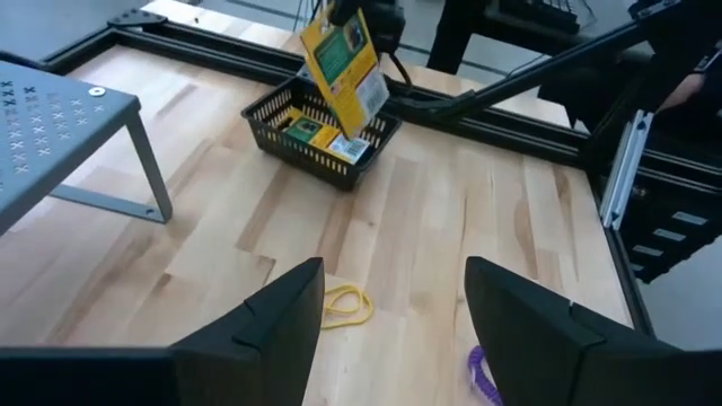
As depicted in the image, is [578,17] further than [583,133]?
Yes

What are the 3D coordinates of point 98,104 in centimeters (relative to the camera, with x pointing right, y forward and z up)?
(-18.2, 24.7, 7.0)

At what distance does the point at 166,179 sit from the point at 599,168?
55.7cm

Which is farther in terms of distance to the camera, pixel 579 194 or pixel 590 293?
pixel 579 194

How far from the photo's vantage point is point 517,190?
1.558 feet

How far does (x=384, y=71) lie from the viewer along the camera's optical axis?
61.3 cm

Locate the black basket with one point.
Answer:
[271, 122]

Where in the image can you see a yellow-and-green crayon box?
[343,59]

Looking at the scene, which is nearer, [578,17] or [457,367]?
[457,367]

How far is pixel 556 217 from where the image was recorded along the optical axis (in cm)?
45.3

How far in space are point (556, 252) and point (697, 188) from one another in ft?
0.93

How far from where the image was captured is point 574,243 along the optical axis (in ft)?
1.41

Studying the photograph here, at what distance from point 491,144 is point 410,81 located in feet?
0.50

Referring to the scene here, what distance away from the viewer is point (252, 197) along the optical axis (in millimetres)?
391

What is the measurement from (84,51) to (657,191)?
82.4 centimetres

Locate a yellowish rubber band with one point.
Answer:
(343, 303)

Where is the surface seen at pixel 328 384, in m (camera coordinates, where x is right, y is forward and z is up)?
(-0.027, 0.282, -0.138)

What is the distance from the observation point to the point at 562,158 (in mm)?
524

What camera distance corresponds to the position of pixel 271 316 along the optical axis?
2.67 inches

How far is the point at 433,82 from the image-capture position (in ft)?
2.00
